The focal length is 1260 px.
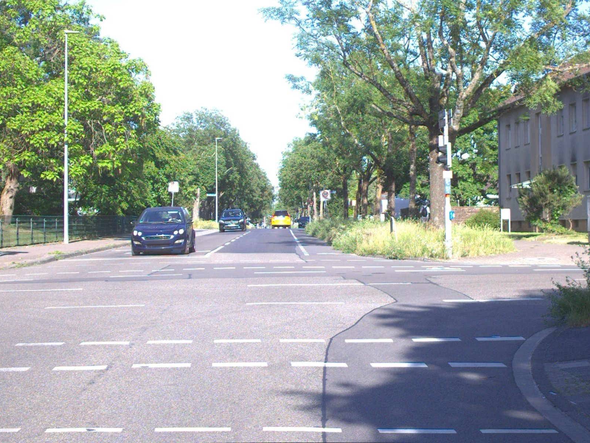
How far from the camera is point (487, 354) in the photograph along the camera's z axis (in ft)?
40.6

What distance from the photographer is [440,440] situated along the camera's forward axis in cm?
808

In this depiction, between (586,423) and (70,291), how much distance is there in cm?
1470

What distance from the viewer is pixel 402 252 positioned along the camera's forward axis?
33.7 meters

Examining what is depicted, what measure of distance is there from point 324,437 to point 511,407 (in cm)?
191

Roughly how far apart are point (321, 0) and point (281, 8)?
127cm

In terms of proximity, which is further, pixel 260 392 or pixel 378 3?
pixel 378 3

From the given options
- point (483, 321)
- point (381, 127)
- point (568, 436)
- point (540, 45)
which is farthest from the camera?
point (381, 127)

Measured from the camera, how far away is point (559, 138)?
62.2m

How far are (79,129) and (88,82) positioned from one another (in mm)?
7365

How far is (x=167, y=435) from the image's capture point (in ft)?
26.7

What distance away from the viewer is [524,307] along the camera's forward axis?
17918 mm

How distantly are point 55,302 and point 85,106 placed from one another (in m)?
33.7

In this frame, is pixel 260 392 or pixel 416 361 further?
pixel 416 361

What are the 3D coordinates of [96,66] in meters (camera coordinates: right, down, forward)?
(-8.94, -6.91, 56.88)

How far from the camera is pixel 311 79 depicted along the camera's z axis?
56.9 meters

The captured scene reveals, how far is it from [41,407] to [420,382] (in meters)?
3.17

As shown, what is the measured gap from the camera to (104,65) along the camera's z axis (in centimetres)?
5249

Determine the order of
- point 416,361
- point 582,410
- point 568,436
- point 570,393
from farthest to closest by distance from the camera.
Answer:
point 416,361 > point 570,393 > point 582,410 > point 568,436

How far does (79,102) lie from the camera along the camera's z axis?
170 ft

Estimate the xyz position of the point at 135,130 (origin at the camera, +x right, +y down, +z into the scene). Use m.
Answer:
(-6.70, -3.77, 53.02)

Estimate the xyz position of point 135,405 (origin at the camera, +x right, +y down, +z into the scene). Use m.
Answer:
(-1.17, 1.33, 9.27)
